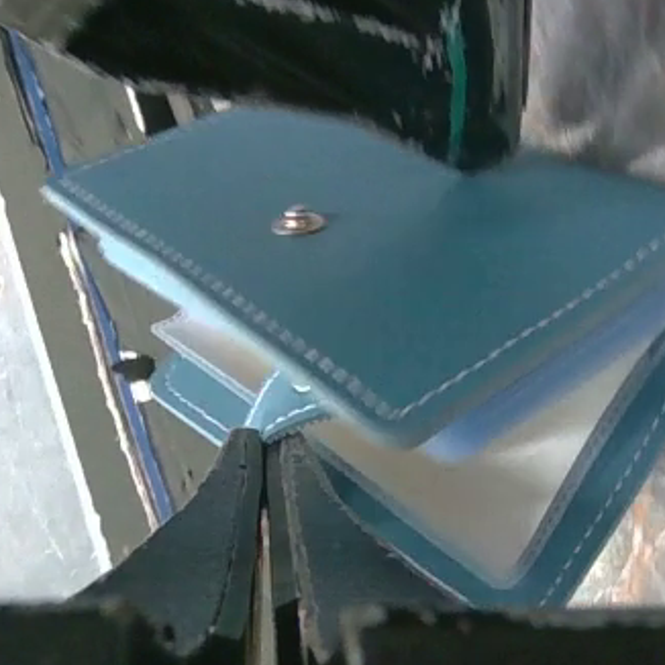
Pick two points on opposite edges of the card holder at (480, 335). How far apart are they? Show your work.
Actual span ≈ 10.4 cm
Edge pixels: (160, 139), (661, 442)
Apparent span = √((661 - 160)² + (442 - 139)²) = 585 px
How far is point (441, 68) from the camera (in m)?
0.127
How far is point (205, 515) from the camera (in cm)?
10.3
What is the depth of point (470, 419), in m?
0.117
